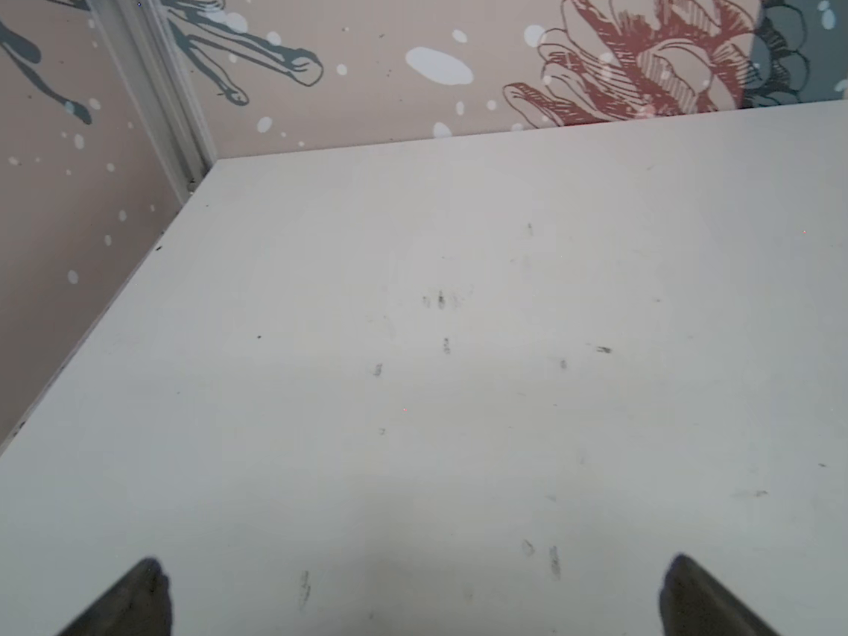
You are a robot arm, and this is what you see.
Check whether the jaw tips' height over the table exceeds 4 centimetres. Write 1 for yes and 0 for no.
1

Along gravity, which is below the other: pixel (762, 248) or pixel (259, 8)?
Pixel (762, 248)

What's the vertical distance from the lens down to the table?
20.6 centimetres

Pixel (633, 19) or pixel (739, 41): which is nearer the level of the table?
Pixel (739, 41)

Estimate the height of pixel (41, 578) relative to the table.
0.0 centimetres

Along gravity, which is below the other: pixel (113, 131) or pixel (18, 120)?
Pixel (113, 131)

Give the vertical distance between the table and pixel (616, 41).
4.9 centimetres

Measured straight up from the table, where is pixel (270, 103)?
3.3 centimetres

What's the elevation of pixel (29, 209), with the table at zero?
5.0 centimetres

